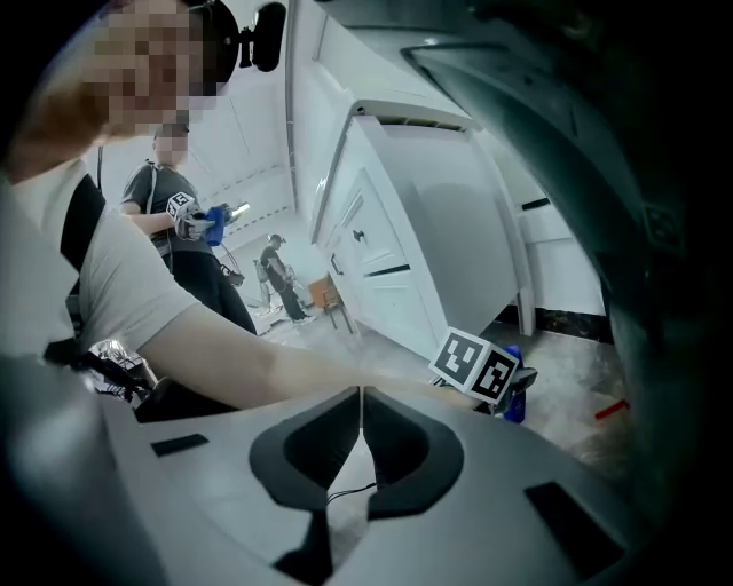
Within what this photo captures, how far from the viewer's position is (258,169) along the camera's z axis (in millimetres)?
2731

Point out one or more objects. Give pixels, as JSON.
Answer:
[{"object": "bottle", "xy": [513, 401]}]

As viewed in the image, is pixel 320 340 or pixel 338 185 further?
pixel 320 340

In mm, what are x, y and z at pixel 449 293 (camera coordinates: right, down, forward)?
(178, -13, 326)

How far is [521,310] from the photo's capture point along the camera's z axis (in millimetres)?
499

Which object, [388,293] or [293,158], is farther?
[293,158]

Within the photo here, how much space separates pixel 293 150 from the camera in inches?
94.21

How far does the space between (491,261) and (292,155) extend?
373.7 cm

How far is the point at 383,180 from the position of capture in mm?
277

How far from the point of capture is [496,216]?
0.416 m

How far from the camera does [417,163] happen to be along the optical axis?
11.96 inches

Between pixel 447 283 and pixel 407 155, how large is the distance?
0.909ft

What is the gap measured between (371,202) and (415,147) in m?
0.169

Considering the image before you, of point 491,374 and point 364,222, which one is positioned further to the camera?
point 364,222

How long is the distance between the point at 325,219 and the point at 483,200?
1.928 feet

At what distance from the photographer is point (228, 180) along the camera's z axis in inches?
98.65

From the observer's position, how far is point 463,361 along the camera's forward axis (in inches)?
7.08

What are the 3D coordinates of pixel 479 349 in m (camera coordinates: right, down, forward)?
(0.131, 0.055, 0.167)
